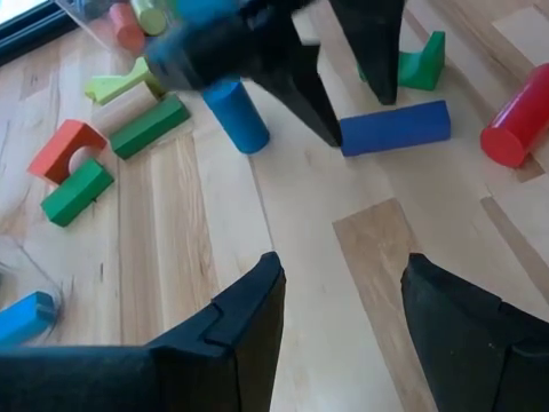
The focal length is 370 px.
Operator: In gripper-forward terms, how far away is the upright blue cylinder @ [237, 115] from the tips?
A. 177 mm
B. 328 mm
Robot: A
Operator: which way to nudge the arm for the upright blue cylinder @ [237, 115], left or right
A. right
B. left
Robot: B
